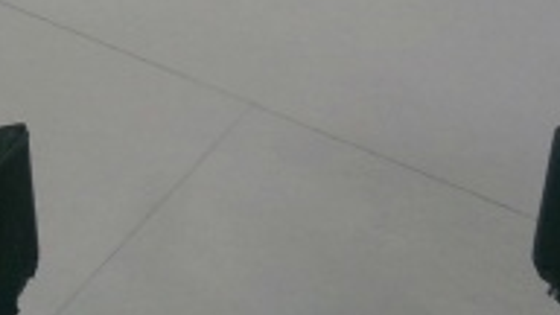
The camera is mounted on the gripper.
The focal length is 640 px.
Measured in 3D, the distance from the surface at (383, 261) to the surface at (409, 147) is 3.8 cm.
The camera is separated from the surface at (383, 261) by 15.8 cm.
The surface at (444, 62) is at a depth of 20.1 cm.
From the surface at (453, 153) to the surface at (444, 62) it is 3.8 cm.
The image puts the surface at (453, 153) at a depth of 17.7 cm.
In the depth comparison of the surface at (231, 74) and the surface at (322, 185), the closer one is the surface at (322, 185).
The camera sees the surface at (188, 86) at a depth of 20.6 cm.
The scene depth at the surface at (409, 147) is 18.0 cm.
